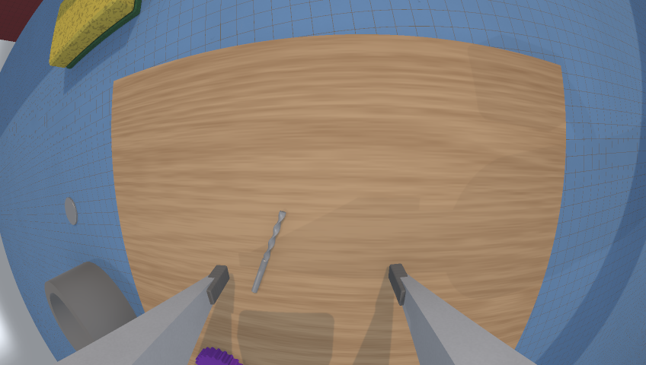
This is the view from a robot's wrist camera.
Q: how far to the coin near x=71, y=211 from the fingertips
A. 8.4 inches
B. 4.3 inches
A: A
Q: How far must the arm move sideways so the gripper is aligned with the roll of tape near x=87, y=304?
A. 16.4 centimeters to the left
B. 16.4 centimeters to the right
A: A
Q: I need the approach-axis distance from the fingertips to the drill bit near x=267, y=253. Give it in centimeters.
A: 0.7 centimeters.
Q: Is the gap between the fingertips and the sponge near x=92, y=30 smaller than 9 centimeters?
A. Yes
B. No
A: B
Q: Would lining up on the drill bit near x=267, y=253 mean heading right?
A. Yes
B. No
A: B
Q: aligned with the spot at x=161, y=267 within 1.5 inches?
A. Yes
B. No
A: B
